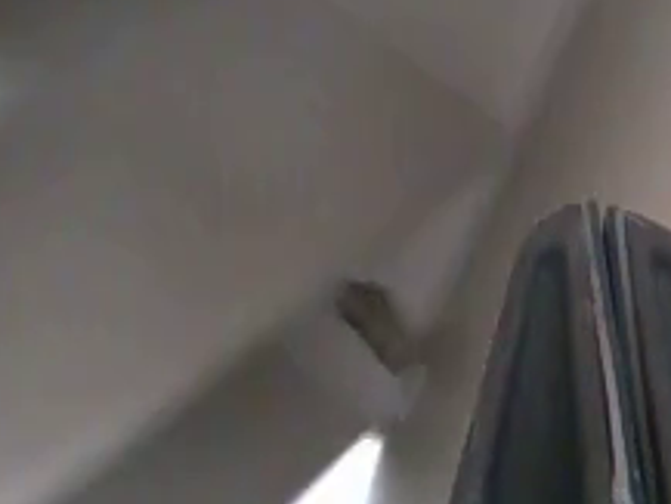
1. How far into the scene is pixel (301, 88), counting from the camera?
0.495 metres
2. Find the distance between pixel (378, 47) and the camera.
0.537 metres
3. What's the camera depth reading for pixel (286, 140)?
0.461 metres
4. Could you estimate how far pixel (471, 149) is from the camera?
0.507 metres
